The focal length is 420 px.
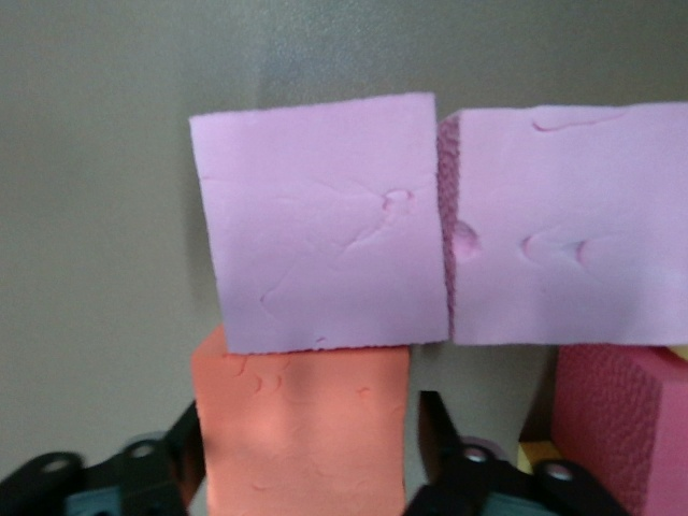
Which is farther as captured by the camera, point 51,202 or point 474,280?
point 51,202

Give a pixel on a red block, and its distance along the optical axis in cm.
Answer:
[611, 421], 13.2 cm

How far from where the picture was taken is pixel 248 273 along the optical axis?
108mm

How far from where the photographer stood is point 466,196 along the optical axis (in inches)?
3.98

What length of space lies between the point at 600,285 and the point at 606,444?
6.6cm

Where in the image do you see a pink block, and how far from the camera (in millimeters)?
[324,221], 104 millimeters

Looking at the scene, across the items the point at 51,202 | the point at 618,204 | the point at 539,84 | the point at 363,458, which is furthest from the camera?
the point at 51,202

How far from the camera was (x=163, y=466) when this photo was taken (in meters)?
0.105

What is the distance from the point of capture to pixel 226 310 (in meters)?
0.110

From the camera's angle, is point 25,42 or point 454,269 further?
point 25,42

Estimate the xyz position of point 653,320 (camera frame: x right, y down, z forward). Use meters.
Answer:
(0.078, 0.015, 0.105)

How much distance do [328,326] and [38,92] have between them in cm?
14.7

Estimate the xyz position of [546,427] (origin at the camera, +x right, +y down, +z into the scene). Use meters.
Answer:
(0.086, 0.071, 0.178)

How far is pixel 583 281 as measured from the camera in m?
0.104

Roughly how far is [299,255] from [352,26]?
0.092m

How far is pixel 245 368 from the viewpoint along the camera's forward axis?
0.379 ft

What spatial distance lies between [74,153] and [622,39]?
205 mm

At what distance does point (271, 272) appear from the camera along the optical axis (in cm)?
10.7

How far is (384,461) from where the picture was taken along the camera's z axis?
0.393 feet
